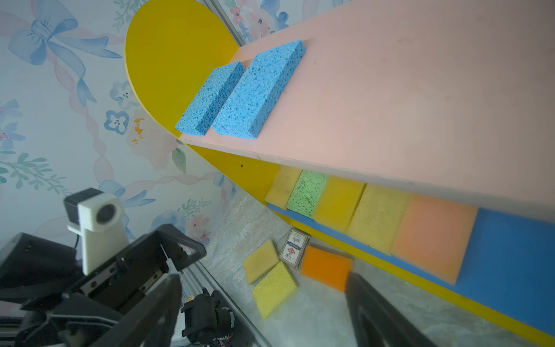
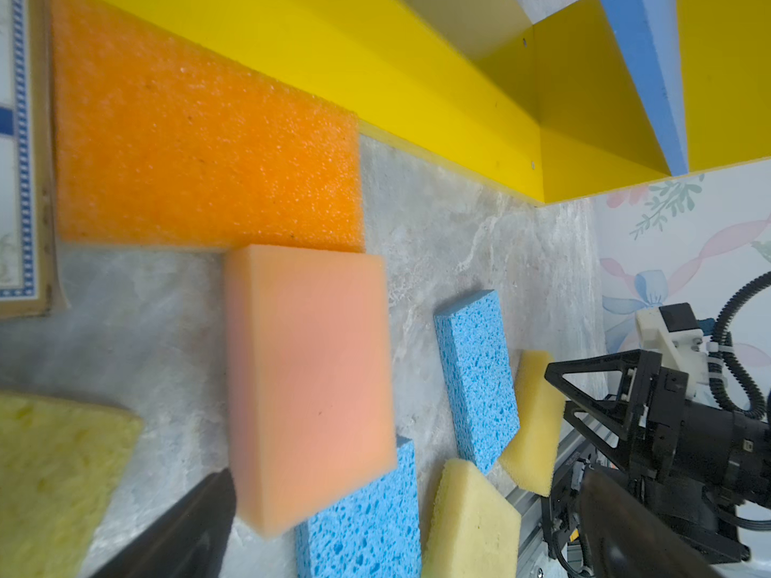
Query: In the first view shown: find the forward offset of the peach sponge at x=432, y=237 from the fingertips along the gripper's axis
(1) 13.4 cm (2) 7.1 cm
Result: 1
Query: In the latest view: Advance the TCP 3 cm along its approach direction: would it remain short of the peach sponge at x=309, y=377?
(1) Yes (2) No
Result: 1
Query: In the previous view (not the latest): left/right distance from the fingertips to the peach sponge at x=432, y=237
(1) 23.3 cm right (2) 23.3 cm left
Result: 1
